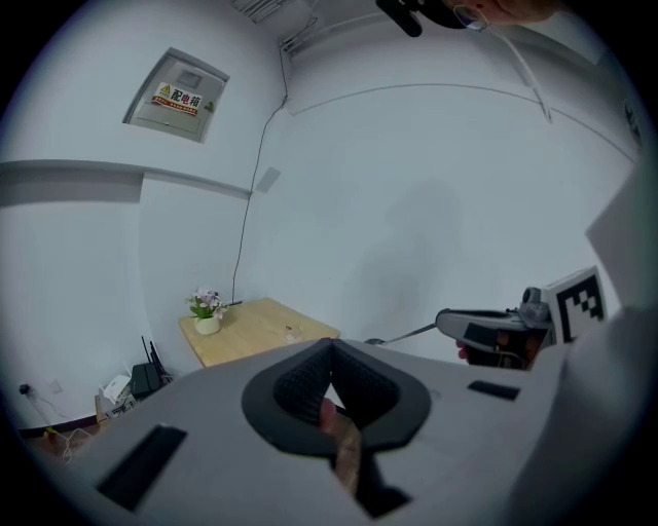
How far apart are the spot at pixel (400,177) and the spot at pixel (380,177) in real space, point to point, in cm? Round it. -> Roughly 9 centimetres in a straight line.
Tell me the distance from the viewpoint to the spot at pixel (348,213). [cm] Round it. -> About 78 centimetres.
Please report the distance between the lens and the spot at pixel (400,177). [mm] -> 640 millimetres, roughly.
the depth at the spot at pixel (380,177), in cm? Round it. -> It's 68 centimetres away.
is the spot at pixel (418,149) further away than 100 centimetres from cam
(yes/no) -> No.
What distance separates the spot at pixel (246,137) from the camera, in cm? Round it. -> Maybe 77 centimetres.
